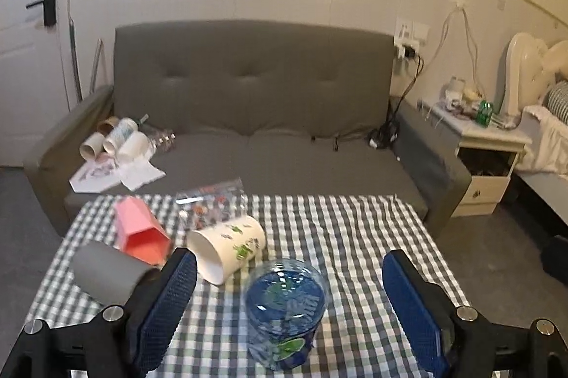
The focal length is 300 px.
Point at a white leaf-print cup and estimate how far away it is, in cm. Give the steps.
Location: (229, 243)
Edge pixels: (218, 223), (239, 269)
Apparent span = sqrt((239 - 218)^2 + (269 - 223)^2) = 51 px
True span: about 6.1 cm
Depth = focal length * true span / apparent span = 300 * 6.1 / 51 = 35.9 cm
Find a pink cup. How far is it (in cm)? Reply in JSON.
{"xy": [139, 236], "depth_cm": 34.0}
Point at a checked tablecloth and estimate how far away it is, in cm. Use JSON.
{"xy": [349, 231], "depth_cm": 45.0}
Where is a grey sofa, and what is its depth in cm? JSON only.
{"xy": [251, 94], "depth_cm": 115.5}
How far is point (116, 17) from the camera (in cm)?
103.5
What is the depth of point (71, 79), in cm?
114.4
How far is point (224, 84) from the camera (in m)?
1.13
